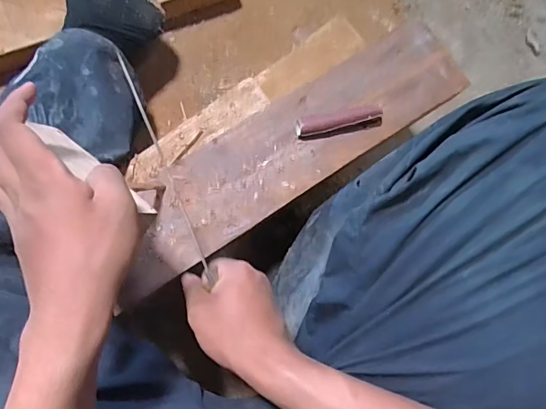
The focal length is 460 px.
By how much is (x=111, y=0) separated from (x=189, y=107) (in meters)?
0.18

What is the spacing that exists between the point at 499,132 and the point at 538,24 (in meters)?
0.61

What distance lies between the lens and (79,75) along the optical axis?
0.56 meters

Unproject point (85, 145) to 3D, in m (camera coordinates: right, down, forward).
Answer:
(-0.219, -0.070, 0.533)

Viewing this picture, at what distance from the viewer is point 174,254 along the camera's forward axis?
50.3 cm

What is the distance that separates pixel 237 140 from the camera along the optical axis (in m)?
0.53

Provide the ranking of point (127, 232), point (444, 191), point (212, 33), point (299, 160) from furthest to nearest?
point (212, 33) > point (299, 160) > point (444, 191) > point (127, 232)

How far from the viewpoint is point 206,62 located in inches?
28.68

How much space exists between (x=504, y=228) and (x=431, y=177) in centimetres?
6.1

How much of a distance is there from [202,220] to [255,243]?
0.19 metres

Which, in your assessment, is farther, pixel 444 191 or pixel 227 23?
pixel 227 23

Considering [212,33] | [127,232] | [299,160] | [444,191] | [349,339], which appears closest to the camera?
[127,232]

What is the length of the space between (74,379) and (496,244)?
277mm

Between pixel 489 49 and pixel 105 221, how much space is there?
2.387ft

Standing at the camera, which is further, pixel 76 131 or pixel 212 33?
pixel 212 33

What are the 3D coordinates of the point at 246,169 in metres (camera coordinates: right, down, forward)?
(-0.030, -0.041, 0.525)

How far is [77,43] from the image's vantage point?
1.855 feet

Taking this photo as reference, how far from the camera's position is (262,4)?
0.75 metres

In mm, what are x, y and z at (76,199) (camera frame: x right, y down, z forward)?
(-120, -3, 280)

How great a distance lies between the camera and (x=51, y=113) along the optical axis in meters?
0.52

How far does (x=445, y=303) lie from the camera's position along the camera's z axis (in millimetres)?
326

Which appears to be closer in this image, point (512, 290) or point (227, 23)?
point (512, 290)

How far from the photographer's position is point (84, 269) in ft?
0.88
